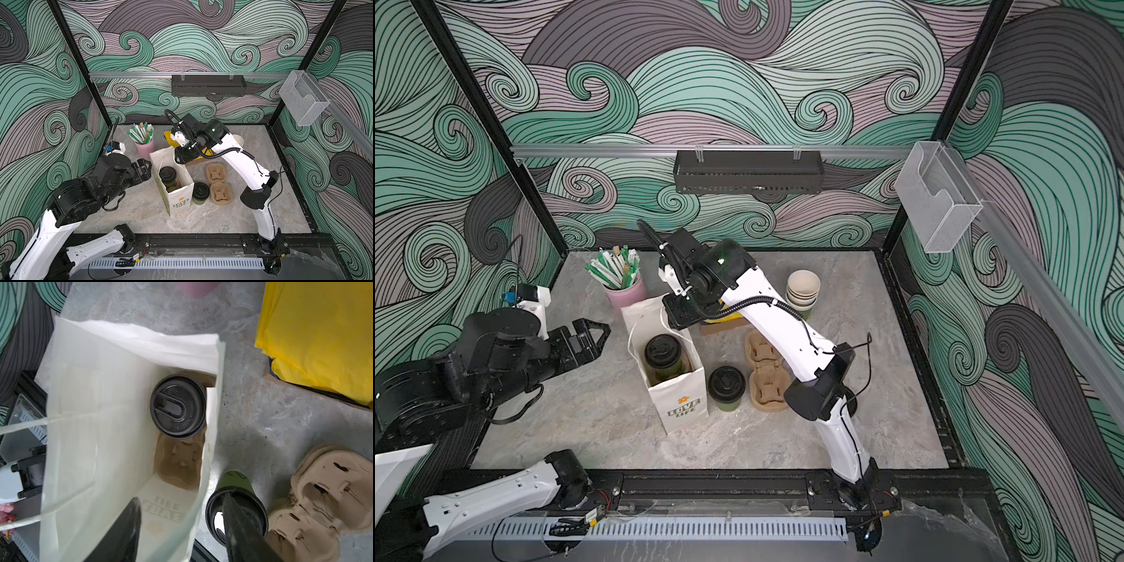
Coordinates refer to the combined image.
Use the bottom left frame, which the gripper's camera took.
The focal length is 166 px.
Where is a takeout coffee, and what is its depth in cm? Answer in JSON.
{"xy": [178, 406], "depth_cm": 22.5}
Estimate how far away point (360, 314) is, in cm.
22.8
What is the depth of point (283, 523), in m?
0.306
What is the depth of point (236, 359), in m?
0.330
